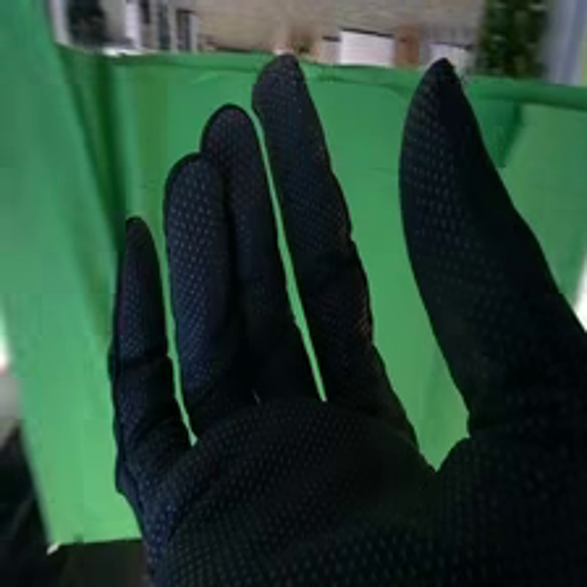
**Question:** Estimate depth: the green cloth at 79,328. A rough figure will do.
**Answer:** about 0.86m

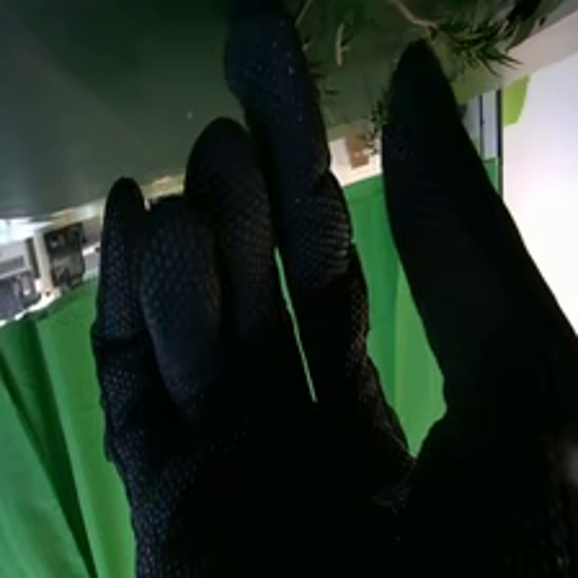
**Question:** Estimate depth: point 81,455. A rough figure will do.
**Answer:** about 0.87m

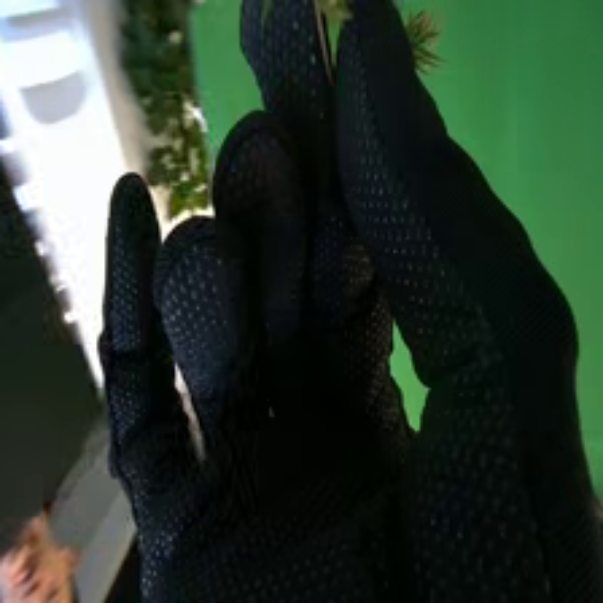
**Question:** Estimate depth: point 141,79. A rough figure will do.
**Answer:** about 2.69m

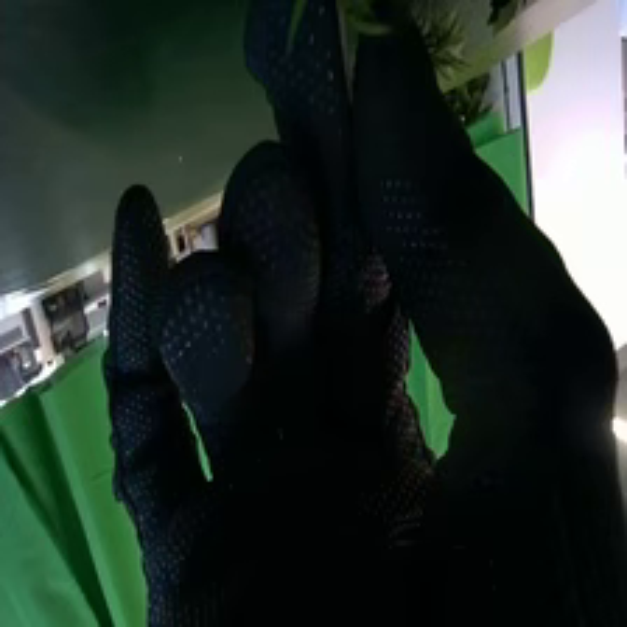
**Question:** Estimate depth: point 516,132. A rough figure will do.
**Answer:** about 1.06m

